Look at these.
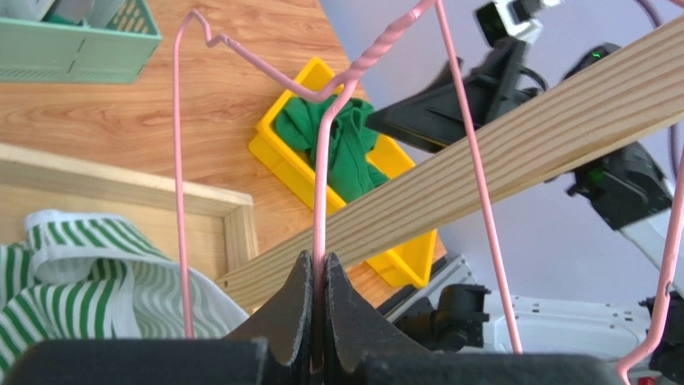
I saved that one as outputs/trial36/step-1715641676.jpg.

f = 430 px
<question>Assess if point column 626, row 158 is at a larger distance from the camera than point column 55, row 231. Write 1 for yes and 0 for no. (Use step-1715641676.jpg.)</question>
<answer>1</answer>
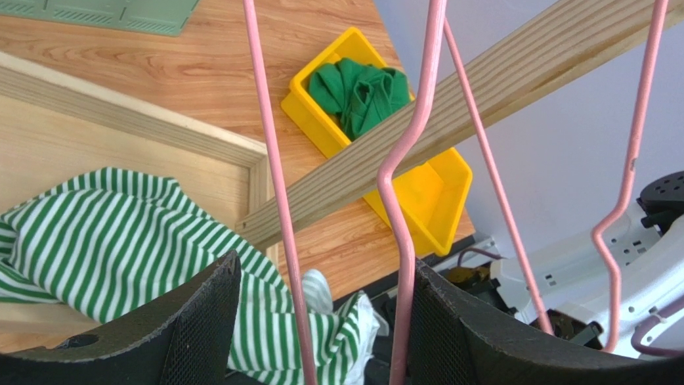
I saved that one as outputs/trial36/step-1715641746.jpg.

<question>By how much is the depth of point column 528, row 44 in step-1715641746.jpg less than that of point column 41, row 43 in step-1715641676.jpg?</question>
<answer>12.8 centimetres.</answer>
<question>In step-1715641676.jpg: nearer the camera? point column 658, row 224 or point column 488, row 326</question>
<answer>Point column 658, row 224.</answer>
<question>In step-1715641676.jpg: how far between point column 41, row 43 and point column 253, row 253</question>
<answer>29.7 centimetres.</answer>
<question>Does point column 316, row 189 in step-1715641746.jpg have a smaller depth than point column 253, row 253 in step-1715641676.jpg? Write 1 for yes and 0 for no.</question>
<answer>1</answer>
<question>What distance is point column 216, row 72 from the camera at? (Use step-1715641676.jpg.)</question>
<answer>64.7 centimetres.</answer>
